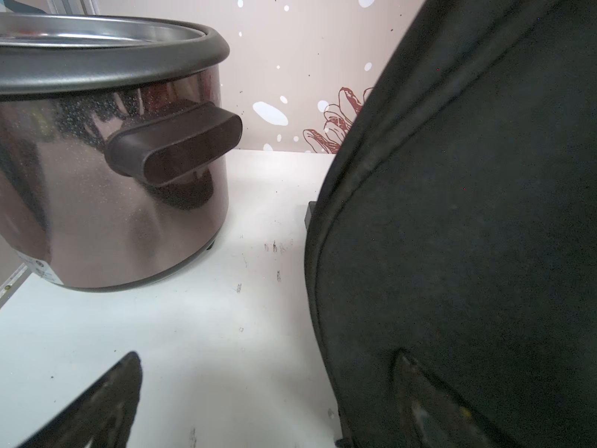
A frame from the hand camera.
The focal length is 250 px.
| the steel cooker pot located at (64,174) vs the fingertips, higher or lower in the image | higher |
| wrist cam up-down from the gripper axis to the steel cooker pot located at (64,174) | up by 1.9 inches |
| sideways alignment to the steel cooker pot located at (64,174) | left by 4.3 inches |
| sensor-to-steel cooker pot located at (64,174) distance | 5.3 inches |
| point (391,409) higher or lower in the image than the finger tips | lower |
